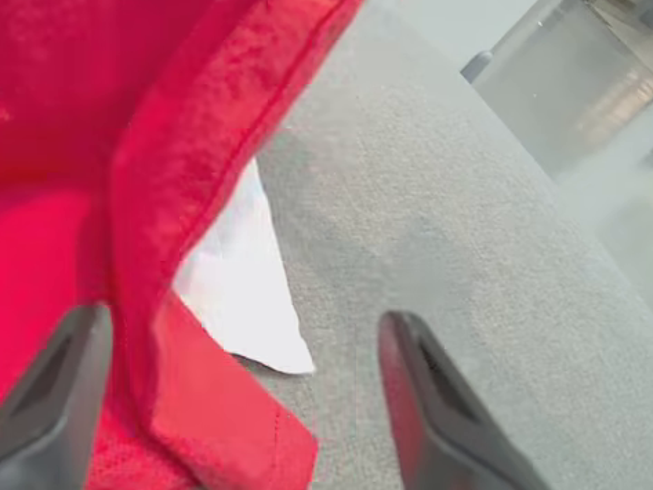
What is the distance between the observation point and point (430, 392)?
0.09 meters

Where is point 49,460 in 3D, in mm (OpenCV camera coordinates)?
(-33, 26, 76)

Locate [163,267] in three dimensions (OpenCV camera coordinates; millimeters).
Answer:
(-42, 6, 172)

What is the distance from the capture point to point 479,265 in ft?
1.40

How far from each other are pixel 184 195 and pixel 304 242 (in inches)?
5.89

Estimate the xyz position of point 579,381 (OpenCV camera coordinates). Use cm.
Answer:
(14.6, 8.0, 41.3)

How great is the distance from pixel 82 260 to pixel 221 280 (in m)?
0.07

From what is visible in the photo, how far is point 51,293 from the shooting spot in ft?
0.60

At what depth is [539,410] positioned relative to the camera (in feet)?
1.21

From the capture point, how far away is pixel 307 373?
26.2 cm

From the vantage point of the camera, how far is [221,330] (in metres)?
0.24

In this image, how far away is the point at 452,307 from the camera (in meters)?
0.37

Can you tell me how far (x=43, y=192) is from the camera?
0.626ft

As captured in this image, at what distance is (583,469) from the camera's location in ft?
1.17
